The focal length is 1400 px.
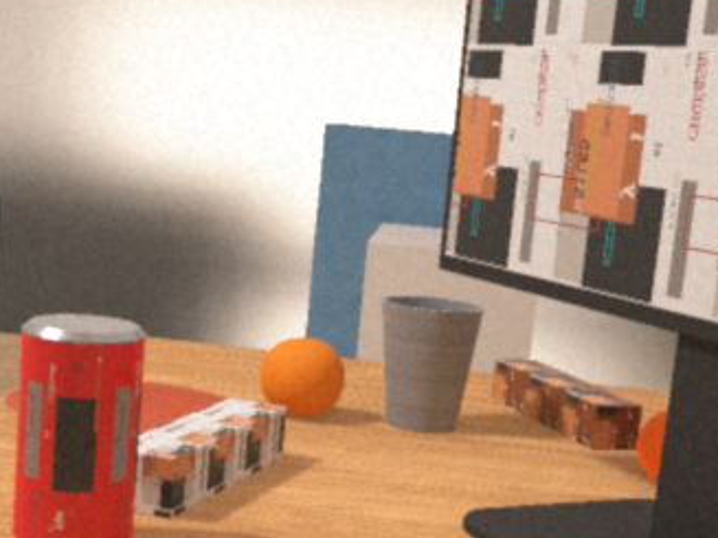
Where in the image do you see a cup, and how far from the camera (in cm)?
(427, 361), 109.5 cm

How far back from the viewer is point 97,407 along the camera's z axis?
2.377 ft

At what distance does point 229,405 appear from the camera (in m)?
0.970

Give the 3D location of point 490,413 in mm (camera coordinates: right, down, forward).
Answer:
(113, 126, 1208)

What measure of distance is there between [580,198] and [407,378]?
0.271 metres

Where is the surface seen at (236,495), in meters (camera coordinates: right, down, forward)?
(-0.079, 0.144, 0.883)

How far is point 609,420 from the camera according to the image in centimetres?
110.8

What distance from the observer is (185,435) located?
87.0 cm

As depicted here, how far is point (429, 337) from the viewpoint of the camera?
1091 millimetres

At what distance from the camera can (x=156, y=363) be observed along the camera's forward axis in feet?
4.242

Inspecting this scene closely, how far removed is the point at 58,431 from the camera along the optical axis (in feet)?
2.372

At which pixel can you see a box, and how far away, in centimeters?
(567, 405), 114.6 centimeters

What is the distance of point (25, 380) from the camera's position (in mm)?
732
